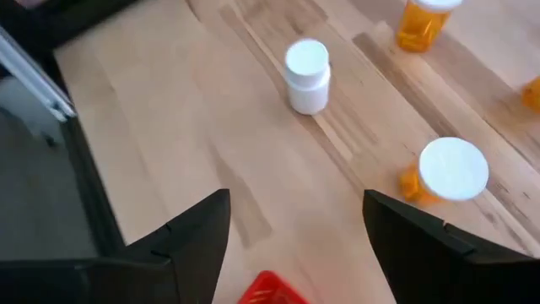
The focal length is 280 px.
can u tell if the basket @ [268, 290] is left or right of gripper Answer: left
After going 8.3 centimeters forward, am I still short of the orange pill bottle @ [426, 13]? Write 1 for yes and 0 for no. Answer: 1
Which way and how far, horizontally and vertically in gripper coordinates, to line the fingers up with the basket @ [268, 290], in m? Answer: 0.015 to the left and 0.107 down
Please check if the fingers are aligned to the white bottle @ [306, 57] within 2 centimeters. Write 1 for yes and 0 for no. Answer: 0
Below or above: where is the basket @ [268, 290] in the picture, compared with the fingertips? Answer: below
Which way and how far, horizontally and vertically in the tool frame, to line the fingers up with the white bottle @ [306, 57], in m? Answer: 0.016 to the right and 0.049 up
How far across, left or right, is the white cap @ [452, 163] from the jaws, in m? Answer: 0.113 to the right
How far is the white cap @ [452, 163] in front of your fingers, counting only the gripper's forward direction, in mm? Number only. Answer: 80
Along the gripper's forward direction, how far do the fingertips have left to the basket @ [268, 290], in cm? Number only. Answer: 5.4
